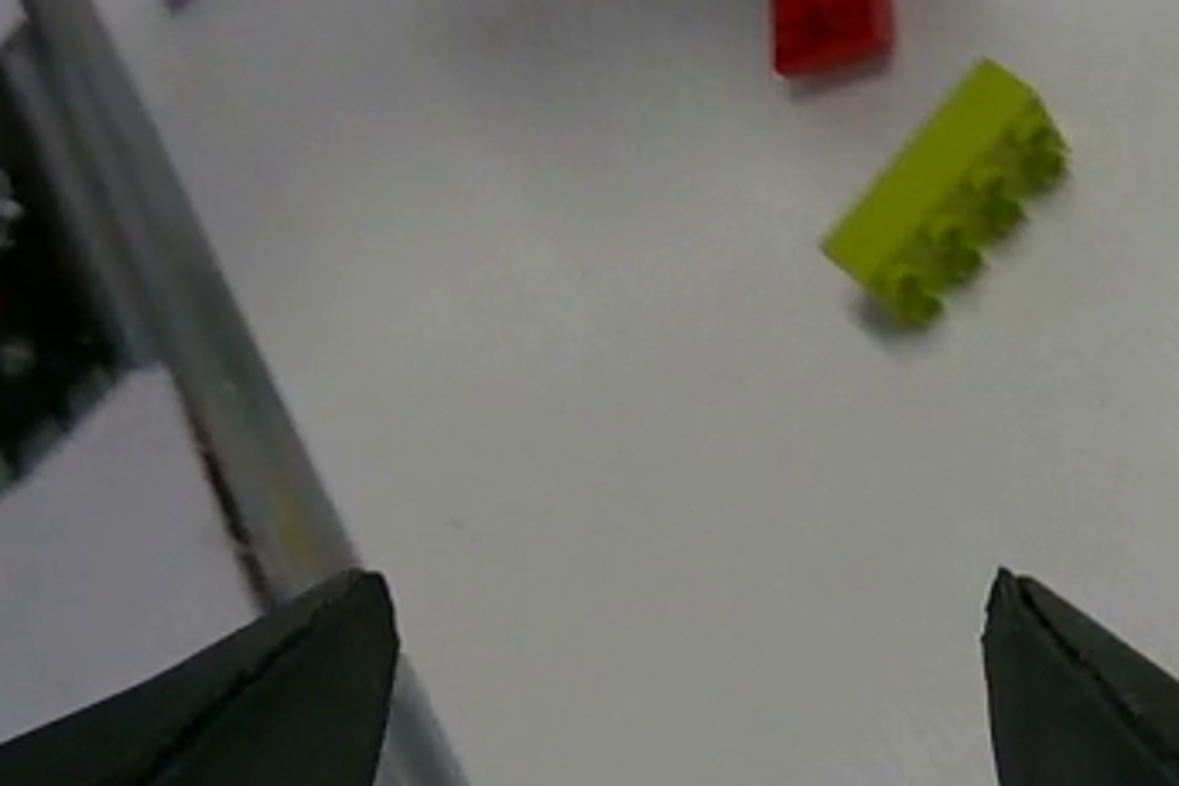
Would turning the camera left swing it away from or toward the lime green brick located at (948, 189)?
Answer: away from
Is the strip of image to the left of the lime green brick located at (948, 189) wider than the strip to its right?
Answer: yes
